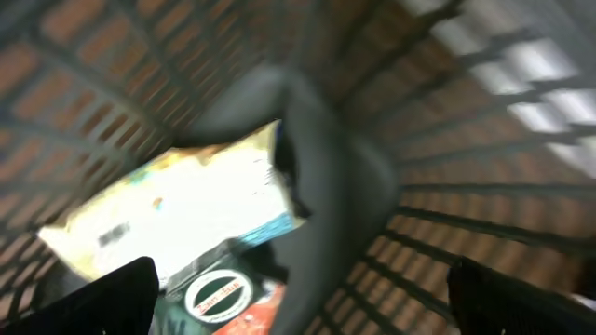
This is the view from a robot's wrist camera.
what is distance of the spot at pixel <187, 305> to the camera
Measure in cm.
about 27.5 centimeters

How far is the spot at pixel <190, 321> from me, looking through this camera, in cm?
about 27.6 centimeters

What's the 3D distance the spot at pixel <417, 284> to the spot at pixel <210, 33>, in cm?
about 25.1 centimeters

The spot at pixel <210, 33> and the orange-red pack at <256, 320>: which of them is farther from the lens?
the orange-red pack at <256, 320>

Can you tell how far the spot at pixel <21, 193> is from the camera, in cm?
about 17.5 centimeters

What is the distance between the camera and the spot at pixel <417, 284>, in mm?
about 244 millimeters

